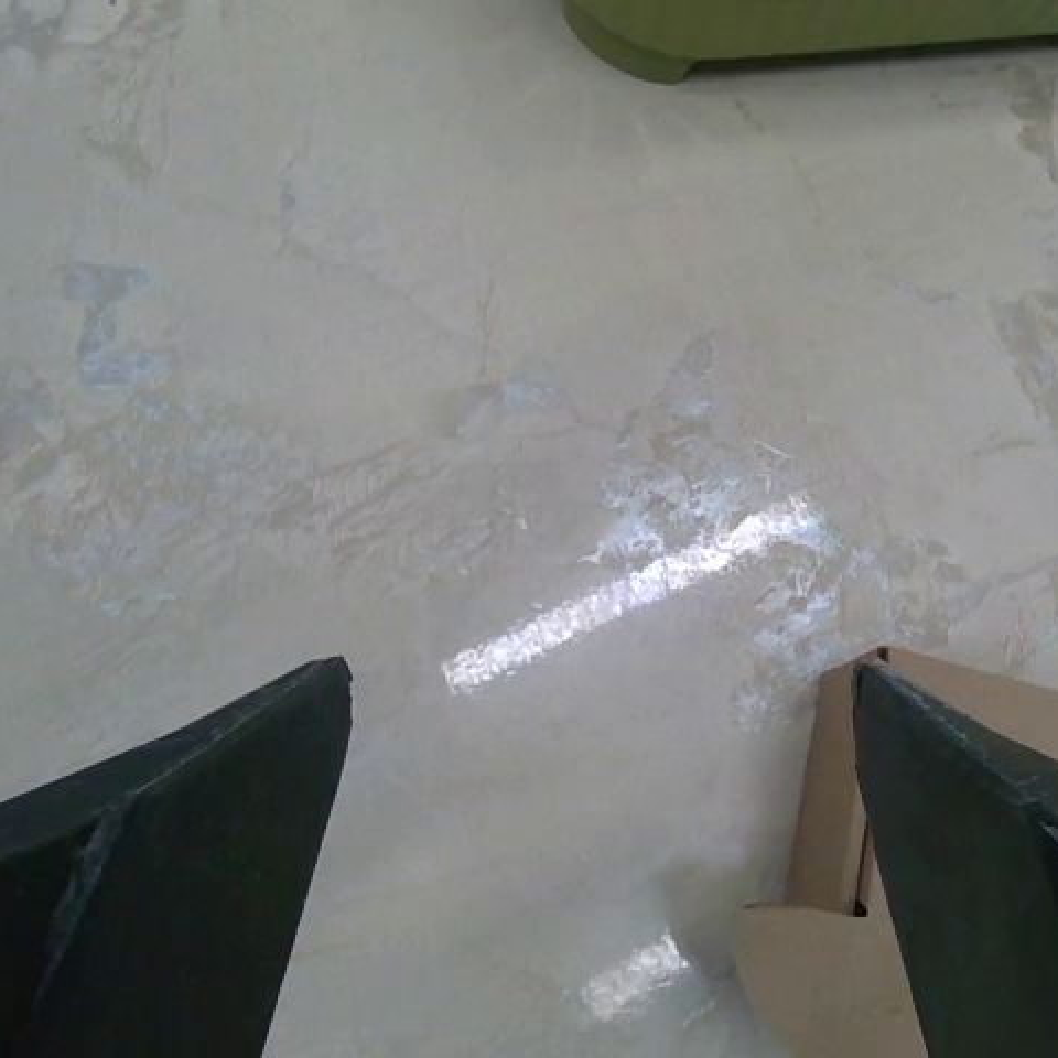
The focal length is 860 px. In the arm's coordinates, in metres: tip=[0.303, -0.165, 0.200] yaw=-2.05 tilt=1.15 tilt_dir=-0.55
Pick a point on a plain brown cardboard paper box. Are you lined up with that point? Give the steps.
Plain brown cardboard paper box: at (818, 968)
Going straight down, the gripper lands at: (538, 748)
Error right in the image ≈ 0.086 m
Error up in the image ≈ -0.070 m
Image right, in the arm's axes = (cos(yaw), sin(yaw)) = (cos(-2.05), sin(-2.05)) = (-0.461, -0.887)
Image up, in the arm's axes = (-sin(yaw), cos(yaw)) = (0.887, -0.461)
Move = error right × image right + error up × image up = 0.086 × (-0.461, -0.887) + (-0.070) × (0.887, -0.461) = (-0.102, -0.044) m
Target = tip + move = (0.303, -0.165) + (-0.102, -0.044) = (0.201, -0.209) m
Distance to move = √((-0.102)² + (-0.044)²) = 0.111 m
Lined up (within 0.02 m)? 0.111 ≥ 0.02, so no
